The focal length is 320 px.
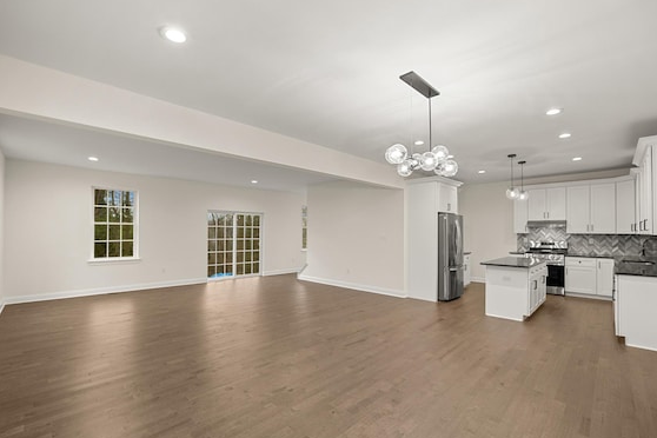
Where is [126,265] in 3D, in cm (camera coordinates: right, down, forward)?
(-470, 109, 751)

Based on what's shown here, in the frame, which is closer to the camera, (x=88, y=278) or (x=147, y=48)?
(x=147, y=48)

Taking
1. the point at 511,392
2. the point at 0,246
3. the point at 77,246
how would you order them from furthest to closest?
the point at 77,246, the point at 0,246, the point at 511,392

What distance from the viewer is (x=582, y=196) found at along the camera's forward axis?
673cm

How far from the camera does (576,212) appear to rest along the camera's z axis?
6787 millimetres

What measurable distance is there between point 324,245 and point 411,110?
5348 mm

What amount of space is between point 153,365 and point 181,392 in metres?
0.79

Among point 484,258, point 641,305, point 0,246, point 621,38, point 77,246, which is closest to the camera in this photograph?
point 621,38

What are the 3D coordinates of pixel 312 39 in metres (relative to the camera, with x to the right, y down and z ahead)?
(-0.11, -1.30, 2.32)

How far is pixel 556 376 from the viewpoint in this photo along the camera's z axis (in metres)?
2.98

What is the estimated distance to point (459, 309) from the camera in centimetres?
564

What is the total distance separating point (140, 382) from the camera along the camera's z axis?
2968 mm

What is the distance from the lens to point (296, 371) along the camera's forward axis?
124 inches

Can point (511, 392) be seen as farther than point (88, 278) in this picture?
No

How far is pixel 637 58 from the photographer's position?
248 centimetres

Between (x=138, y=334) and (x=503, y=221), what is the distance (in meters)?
8.37

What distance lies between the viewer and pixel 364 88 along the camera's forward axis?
3.10 metres

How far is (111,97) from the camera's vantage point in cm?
314

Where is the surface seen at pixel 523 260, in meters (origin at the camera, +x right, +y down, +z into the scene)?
(3.43, 0.73, 5.41)

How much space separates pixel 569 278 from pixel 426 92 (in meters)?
6.05

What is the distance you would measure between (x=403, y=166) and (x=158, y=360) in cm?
331

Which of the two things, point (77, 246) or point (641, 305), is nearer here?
point (641, 305)

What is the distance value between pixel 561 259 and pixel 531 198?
62.0 inches
